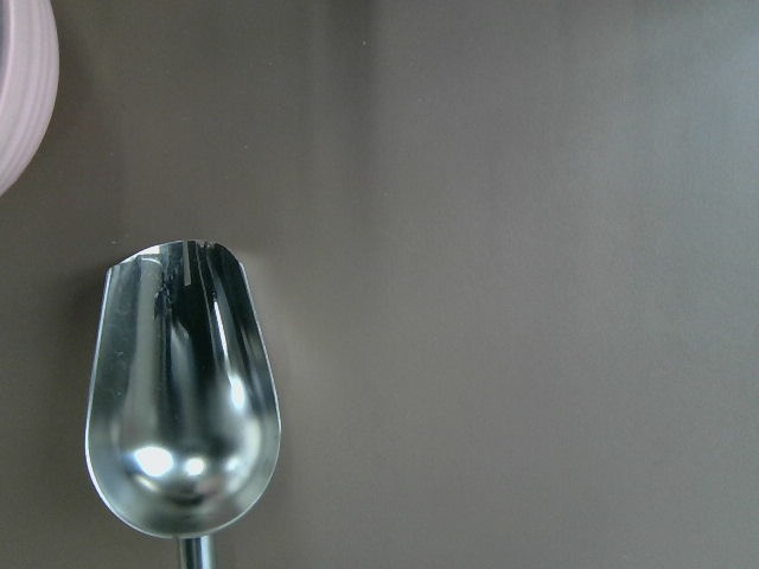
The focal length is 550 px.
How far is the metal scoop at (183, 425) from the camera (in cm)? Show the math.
True span ≈ 14.9 cm
Edge pixels: (174, 536), (199, 242)
Apparent span = √((199 − 174)² + (536 − 242)²) = 295 px
Distance = focal length × true span ÷ apparent span = 550 × 14.9 ÷ 295 = 27.8 cm
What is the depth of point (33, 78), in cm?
22.8
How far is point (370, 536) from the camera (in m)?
0.32
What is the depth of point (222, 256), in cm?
28.9
